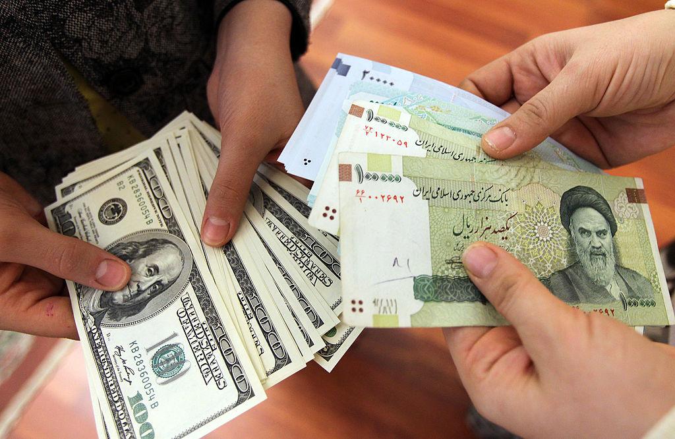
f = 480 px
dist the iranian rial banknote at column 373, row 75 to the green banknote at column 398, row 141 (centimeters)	5.6
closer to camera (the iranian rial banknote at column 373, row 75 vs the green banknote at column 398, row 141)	green banknote
